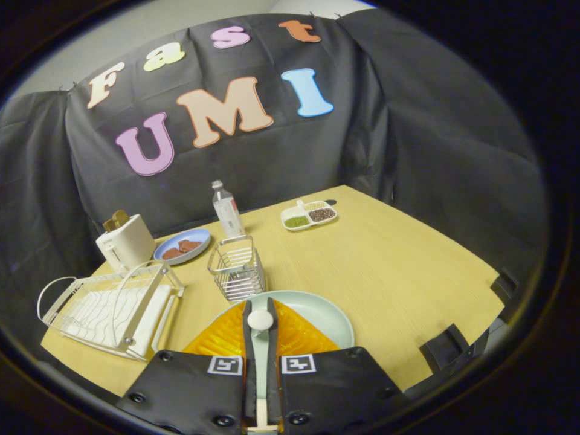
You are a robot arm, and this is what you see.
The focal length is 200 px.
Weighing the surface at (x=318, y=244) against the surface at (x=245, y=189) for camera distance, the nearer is the surface at (x=318, y=244).
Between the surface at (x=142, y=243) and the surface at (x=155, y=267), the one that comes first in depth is the surface at (x=155, y=267).
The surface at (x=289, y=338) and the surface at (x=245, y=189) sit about 748 mm from each other.
